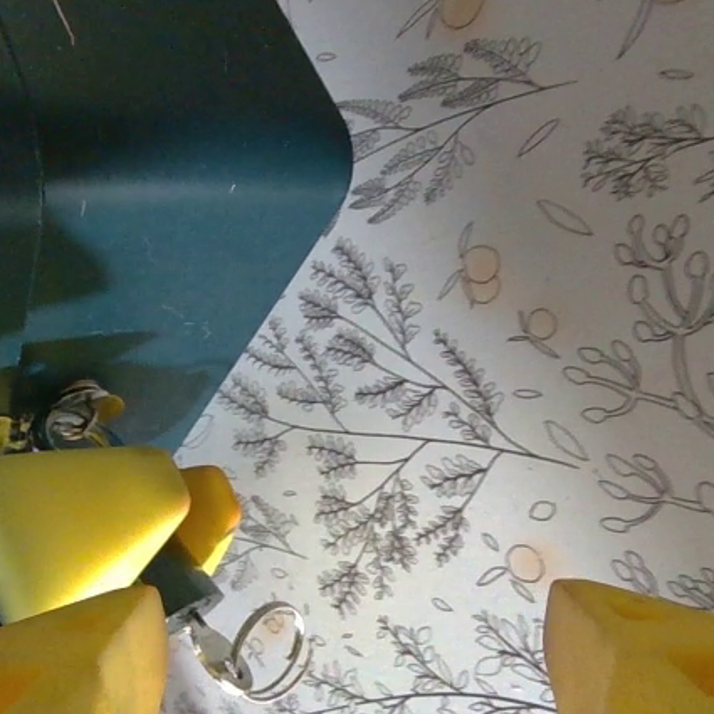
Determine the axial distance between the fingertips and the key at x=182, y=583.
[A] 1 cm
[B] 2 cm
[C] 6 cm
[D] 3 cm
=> D
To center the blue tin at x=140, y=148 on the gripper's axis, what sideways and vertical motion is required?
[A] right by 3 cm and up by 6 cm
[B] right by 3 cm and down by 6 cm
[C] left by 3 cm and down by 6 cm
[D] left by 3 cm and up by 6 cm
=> D
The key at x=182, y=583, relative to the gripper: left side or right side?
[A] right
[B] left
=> B
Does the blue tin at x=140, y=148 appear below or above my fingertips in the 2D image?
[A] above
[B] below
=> A
